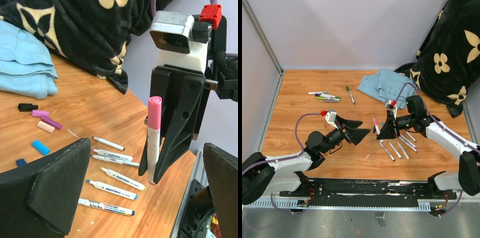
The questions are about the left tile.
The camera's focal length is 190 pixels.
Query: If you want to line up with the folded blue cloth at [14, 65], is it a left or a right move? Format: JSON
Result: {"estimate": "left"}
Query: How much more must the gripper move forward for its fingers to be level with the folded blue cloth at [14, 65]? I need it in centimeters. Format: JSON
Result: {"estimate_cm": 25.5}
